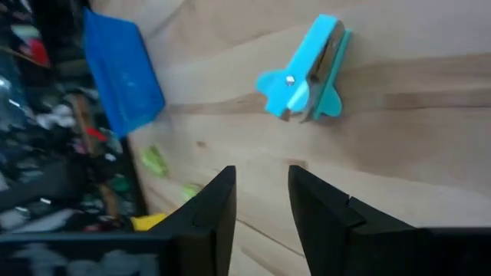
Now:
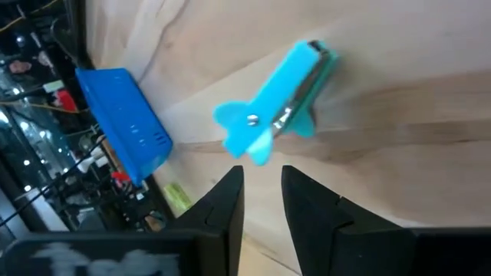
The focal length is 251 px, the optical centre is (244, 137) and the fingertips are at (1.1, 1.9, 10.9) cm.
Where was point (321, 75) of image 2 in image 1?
[341, 45]
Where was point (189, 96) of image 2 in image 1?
[199, 58]
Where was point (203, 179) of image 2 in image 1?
[189, 142]
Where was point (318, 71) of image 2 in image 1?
[338, 42]
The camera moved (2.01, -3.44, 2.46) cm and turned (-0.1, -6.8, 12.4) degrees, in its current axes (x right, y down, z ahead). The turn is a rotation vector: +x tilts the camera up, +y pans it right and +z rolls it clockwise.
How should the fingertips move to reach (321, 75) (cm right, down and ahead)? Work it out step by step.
In image 1: (341, 45)
Lens distortion: small
Corrected for the turn = (341, 45) rotated by (0.1, 6.8, -12.4) degrees = (353, 17)
Disparity in y = 17 - 75 = -58 px
Pixels from centre = 17 - 137 = -120 px
Depth = (focal length * move down - pixels from centre * move ahead) / disparity = (251 * (-3.44) - (-120) * 2.46) / (-58) = (-863.44 - (-295.2)) / (-58) = -568.24 / (-58) = 9.8 cm
Right of the camera = (x - centre x) * depth / focal length = (321 - 244) * 9.8 / 251 = 3.0 cm
Down from the camera = (y - centre y) * depth / focal length = (75 - 137) * 9.8 / 251 = -2.4 cm
Offset = (right, down, depth) - fingertips = (3.0, -2.4, 9.8) - (1.1, 1.9, 10.9) = (1.9, -4.3, -1.1) cm
If I closed now, would that point be between the fingertips? no
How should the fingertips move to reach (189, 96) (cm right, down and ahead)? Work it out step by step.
In image 1: (199, 58)
Lens distortion: small
Corrected for the turn = (199, 58) rotated by (0.1, 6.8, -12.4) degrees = (213, 67)
Disparity in y = 67 - 96 = -29 px
Pixels from centre = 67 - 137 = -70 px
Depth = (focal length * move down - pixels from centre * move ahead) / disparity = (251 * (-3.44) - (-70) * 2.46) / (-29) = (-863.44 - (-172.2)) / (-29) = -691.24 / (-29) = 23.8 cm
Right of the camera = (x - centre x) * depth / focal length = (189 - 244) * 23.8 / 251 = -5.2 cm
Down from the camera = (y - centre y) * depth / focal length = (96 - 137) * 23.8 / 251 = -3.9 cm
Offset = (right, down, depth) - fingertips = (-5.2, -3.9, 23.8) - (1.1, 1.9, 10.9) = (-6.3, -5.8, 12.9) cm
If I closed now, would that point be between the fingertips? no
